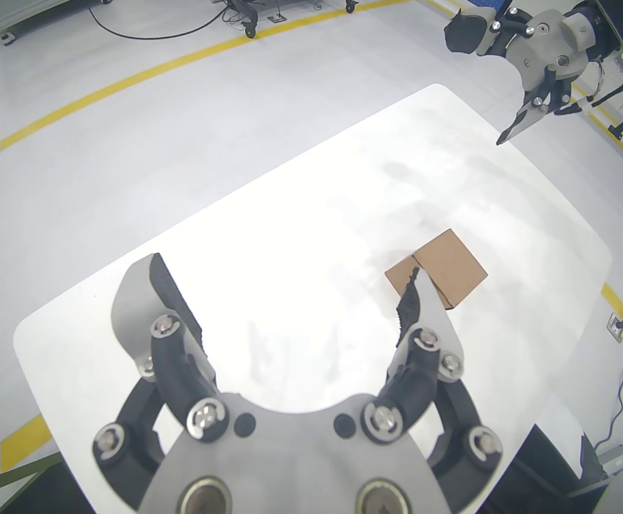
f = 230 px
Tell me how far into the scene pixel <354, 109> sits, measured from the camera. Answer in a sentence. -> Pixel <354, 109> lies at roughly 1377 millimetres from the camera.
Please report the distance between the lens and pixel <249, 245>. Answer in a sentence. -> Looking through the camera, pixel <249, 245> is about 361 millimetres away.
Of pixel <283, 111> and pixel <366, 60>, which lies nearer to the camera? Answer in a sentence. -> From the camera's viewpoint, the closer of pixel <283, 111> and pixel <366, 60> is pixel <283, 111>.
